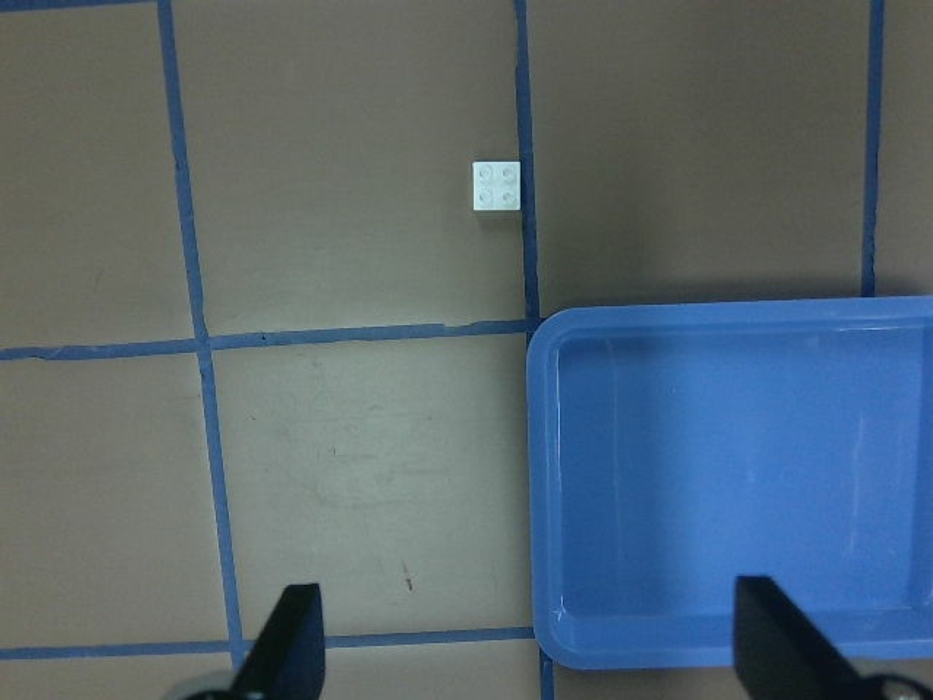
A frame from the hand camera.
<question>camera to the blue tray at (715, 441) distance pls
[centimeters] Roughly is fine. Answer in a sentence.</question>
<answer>The blue tray at (715, 441) sits about 50 centimetres away.</answer>
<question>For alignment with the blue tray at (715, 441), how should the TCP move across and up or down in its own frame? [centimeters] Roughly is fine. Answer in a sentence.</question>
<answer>To line the gripper up with the blue tray at (715, 441) in its own frame, it should move 17 centimetres right and 5 centimetres down.</answer>
